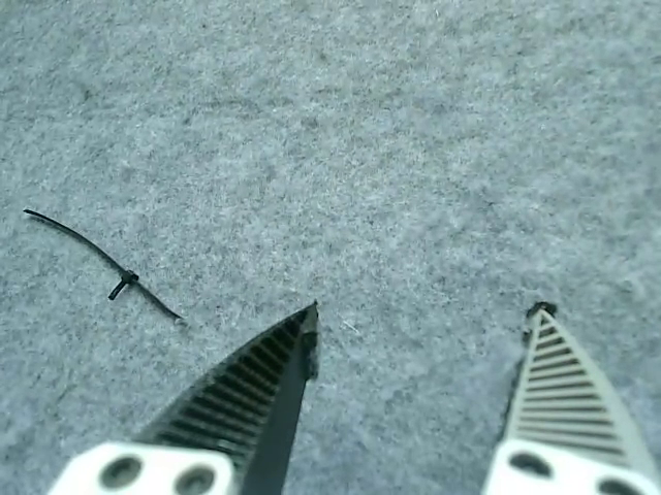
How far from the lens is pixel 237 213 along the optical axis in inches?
7.53

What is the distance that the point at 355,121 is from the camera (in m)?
0.189

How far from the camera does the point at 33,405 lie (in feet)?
0.621

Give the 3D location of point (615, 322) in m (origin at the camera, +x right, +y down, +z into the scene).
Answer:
(0.085, 0.023, 0.140)

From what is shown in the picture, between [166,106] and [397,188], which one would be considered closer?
[397,188]

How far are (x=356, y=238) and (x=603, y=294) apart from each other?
0.266 ft

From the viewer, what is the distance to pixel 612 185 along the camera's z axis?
153mm

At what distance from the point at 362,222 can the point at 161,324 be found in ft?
0.290

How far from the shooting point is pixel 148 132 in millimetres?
220

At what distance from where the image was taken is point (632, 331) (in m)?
0.138

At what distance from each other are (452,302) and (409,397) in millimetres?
34

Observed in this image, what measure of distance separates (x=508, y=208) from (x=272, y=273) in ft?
0.289

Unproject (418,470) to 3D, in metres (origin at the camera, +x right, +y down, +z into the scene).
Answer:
(0.027, 0.068, 0.142)

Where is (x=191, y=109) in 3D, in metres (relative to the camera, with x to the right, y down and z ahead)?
(-0.064, -0.064, 0.217)

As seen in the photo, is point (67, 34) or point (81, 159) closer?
point (81, 159)

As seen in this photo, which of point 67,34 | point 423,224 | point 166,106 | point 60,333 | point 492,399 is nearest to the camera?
point 492,399

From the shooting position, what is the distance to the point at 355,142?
7.31 inches

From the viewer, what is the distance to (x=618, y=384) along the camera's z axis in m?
0.135

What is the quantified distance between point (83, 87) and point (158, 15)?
0.054 m

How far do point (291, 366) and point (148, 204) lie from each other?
126 millimetres

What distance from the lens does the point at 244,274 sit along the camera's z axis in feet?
0.594

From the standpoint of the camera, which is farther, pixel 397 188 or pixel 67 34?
pixel 67 34

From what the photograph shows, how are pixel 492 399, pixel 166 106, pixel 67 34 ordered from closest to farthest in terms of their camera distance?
pixel 492 399 < pixel 166 106 < pixel 67 34
